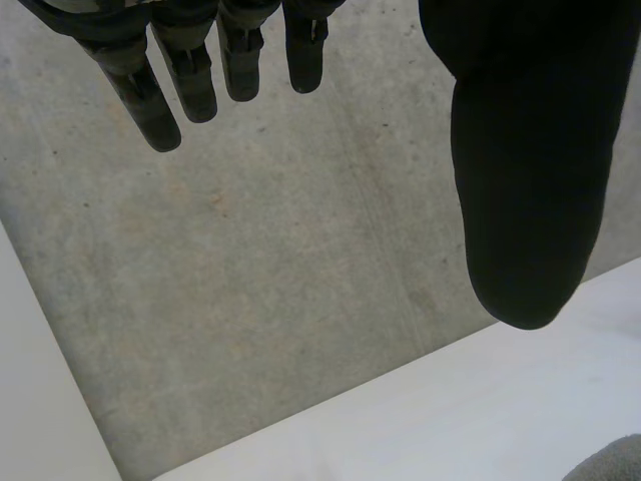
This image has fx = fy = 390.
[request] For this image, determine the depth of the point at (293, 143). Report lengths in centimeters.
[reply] 68.0 centimeters
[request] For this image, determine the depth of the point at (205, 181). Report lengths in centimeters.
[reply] 65.9 centimeters
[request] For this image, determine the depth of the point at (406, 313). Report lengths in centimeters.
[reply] 73.2 centimeters
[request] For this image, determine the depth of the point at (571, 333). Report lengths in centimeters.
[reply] 62.6 centimeters
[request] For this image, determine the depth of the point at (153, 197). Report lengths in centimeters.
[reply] 64.6 centimeters
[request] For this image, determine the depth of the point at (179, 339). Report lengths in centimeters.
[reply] 66.8 centimeters
